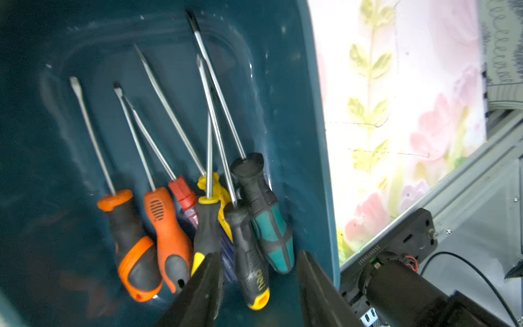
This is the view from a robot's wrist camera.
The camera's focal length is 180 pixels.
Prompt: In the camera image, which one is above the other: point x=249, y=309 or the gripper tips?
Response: In the camera image, the gripper tips are above point x=249, y=309.

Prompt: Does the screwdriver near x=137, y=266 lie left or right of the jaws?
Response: That's left.

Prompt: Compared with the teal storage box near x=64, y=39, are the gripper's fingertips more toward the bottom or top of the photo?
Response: The gripper's fingertips are closer to the bottom edge than the teal storage box near x=64, y=39.

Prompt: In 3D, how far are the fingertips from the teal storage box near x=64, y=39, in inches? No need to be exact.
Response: Approximately 6 inches.

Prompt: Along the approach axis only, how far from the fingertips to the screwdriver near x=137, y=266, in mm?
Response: Approximately 22 millimetres.

